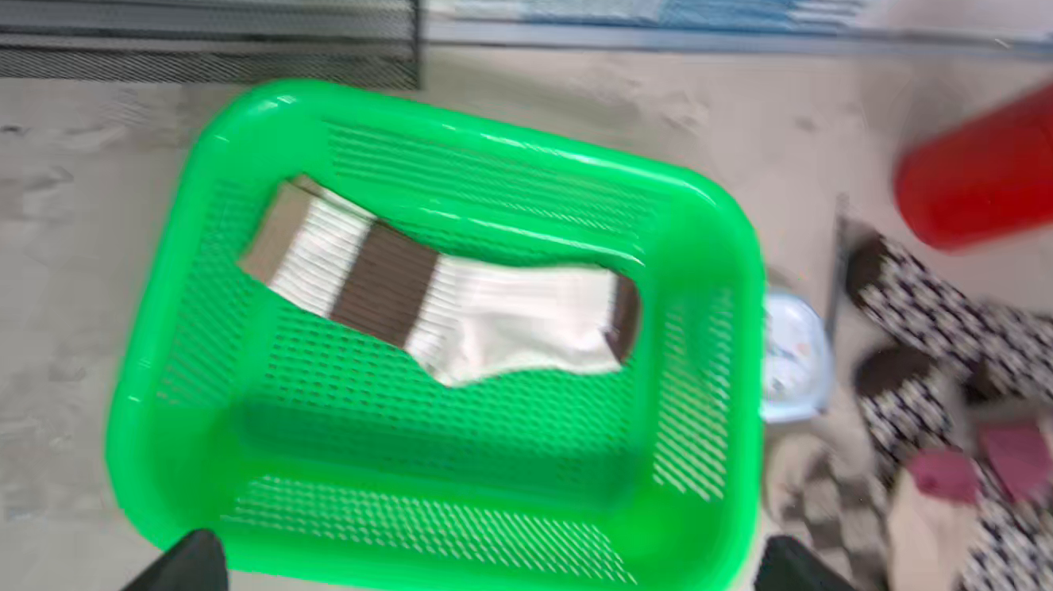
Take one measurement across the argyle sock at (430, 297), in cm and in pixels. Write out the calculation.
Actual span ≈ 27.8 cm
Endpoints: (252, 243), (626, 358)
Span in pixels = √((626 − 252)² + (358 − 243)²) = 391 px
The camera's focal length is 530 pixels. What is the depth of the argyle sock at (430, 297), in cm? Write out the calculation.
Depth = focal length × actual span ÷ span in pixels = 530 × 27.8 ÷ 391 = 37.7 cm
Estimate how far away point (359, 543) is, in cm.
29.8
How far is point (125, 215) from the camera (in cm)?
39.3
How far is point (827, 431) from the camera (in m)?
0.442
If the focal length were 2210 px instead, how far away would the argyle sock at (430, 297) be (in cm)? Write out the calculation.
Depth = focal length × actual span ÷ span in pixels = 2210 × 27.8 ÷ 391 = 157.1 cm
